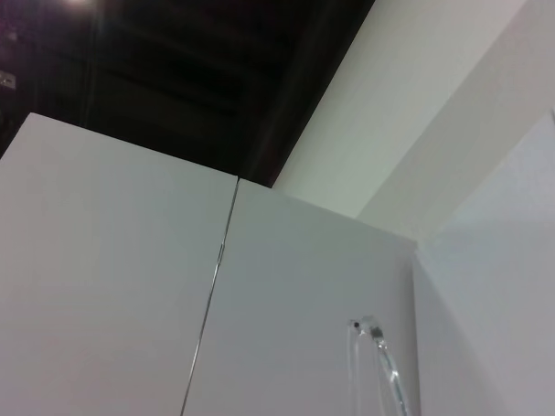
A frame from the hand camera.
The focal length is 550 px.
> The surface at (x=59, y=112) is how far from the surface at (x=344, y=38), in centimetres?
Around 218.9 cm
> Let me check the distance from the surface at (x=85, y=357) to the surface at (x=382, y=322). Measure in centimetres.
Around 50.9 cm
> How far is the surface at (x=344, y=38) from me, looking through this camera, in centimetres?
Around 279.0 cm
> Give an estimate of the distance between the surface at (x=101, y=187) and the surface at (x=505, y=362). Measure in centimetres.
Around 68.0 cm
